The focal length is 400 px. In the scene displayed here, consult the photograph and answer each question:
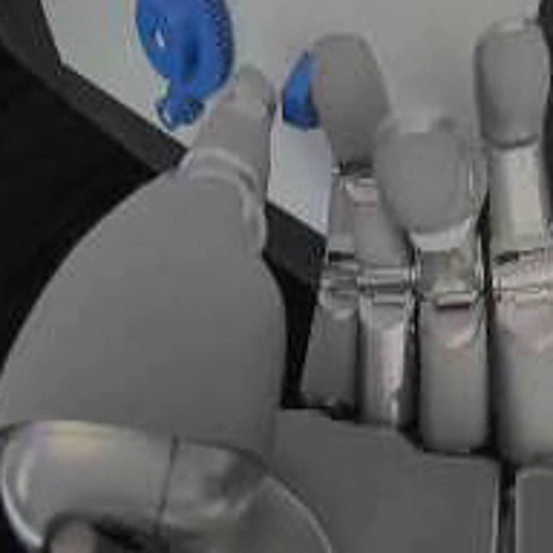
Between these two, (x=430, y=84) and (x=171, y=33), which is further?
(x=171, y=33)

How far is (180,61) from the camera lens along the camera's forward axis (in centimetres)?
14.7

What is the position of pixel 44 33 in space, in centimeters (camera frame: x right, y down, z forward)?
(-23.2, -18.2, 31.2)

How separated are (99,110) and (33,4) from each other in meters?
0.132

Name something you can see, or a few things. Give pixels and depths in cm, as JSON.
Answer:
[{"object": "gear", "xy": [185, 18], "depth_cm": 13.9}]

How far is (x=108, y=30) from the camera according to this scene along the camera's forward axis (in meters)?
0.220

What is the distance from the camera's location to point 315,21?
121 mm

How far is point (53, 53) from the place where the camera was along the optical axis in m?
0.321

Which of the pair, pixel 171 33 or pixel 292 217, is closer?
pixel 171 33

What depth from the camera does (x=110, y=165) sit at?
781mm

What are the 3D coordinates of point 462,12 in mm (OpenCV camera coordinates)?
(51, -56, 88)

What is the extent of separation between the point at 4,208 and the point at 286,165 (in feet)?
2.728

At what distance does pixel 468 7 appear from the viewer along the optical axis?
8.6cm

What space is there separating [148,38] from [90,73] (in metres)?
0.158

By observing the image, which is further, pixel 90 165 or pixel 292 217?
pixel 90 165

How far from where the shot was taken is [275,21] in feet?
0.431

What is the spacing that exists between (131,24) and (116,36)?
0.027 meters

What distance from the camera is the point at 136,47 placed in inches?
8.15
